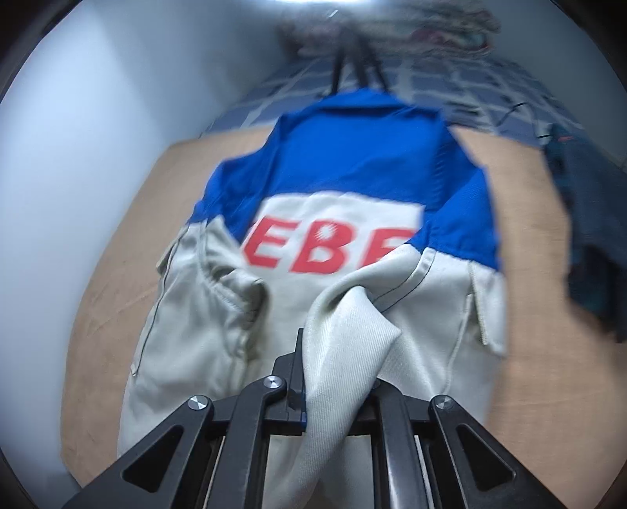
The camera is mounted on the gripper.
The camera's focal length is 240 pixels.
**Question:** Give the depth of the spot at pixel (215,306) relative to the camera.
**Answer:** Approx. 17.2 centimetres.

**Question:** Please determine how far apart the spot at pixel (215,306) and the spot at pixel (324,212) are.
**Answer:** Approx. 12.8 centimetres.

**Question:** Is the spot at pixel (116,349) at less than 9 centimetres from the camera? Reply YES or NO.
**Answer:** NO.

